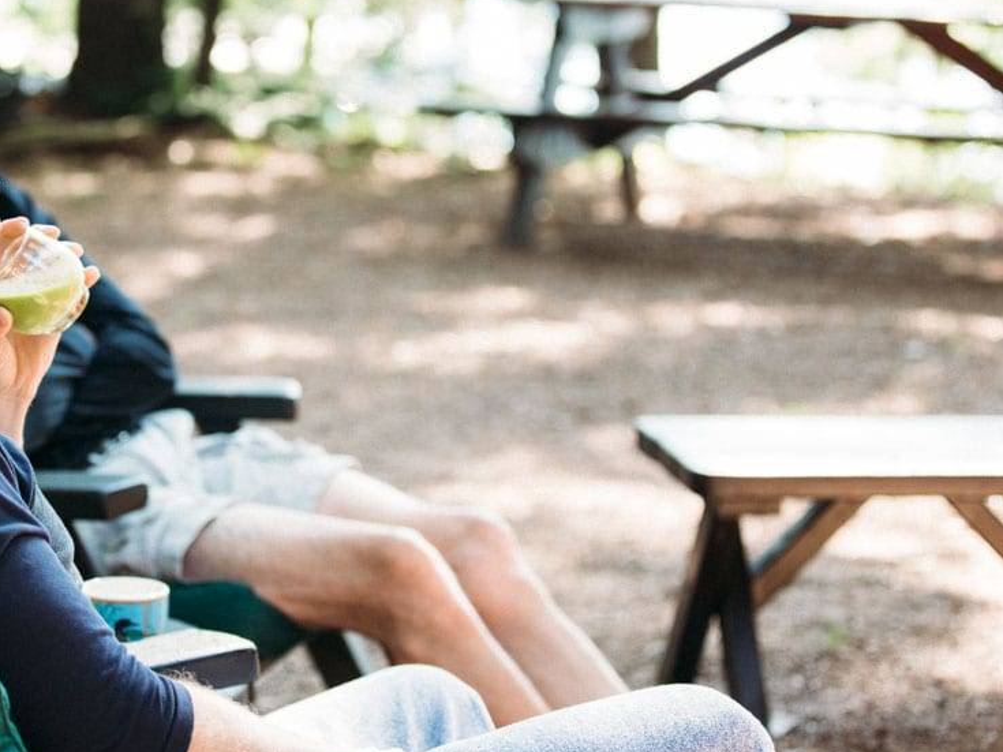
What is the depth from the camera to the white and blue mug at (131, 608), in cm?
246.3
